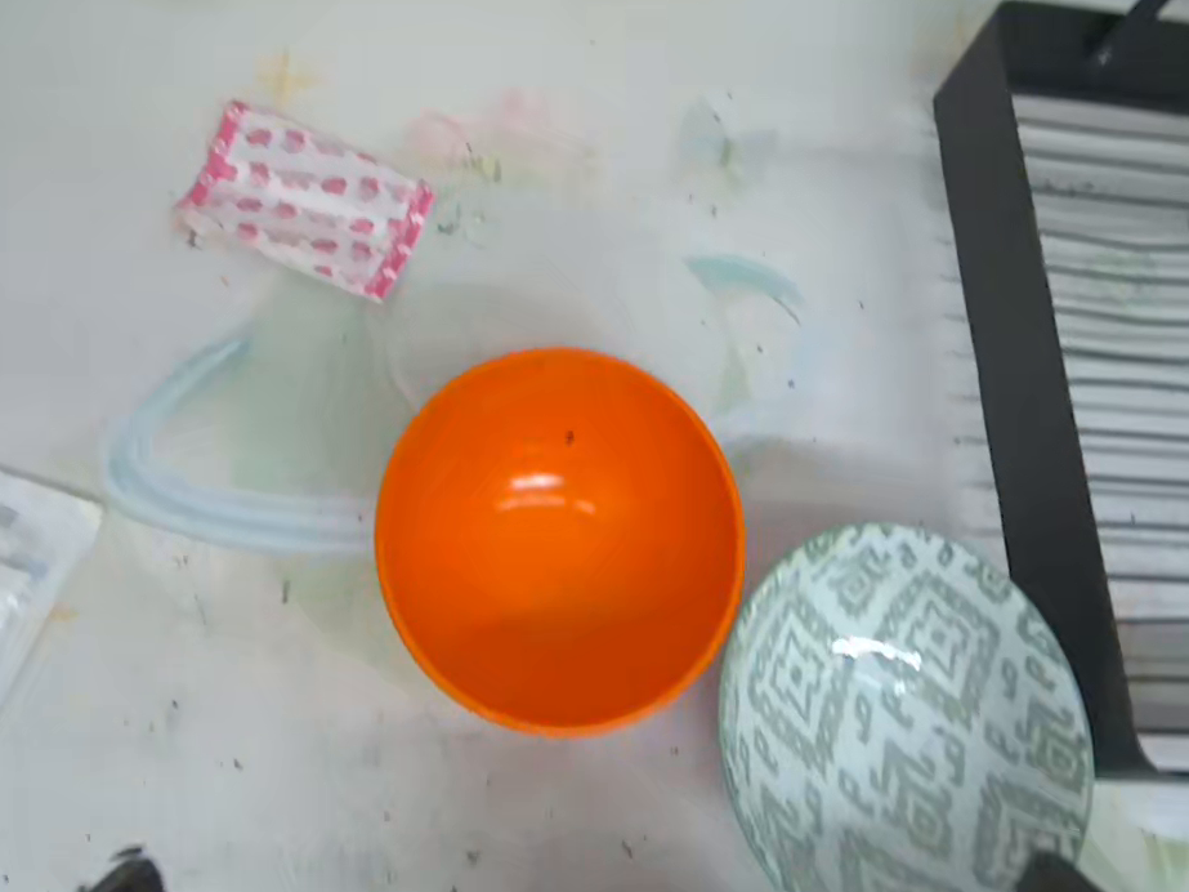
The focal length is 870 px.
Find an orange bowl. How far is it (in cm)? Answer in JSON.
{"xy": [562, 525], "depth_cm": 31.4}
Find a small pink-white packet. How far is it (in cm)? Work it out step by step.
Location: (295, 197)
Opposite edges: (206, 164), (409, 255)
Span in pixels = √((409 - 206)² + (255 - 164)²) = 222 px
Physical span ≈ 8.7 cm
Depth = focal length × physical span / span in pixels = 870 × 8.7 / 222 = 34.1 cm
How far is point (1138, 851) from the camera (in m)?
0.315
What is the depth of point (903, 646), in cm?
31.5
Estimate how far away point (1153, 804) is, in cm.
32.1
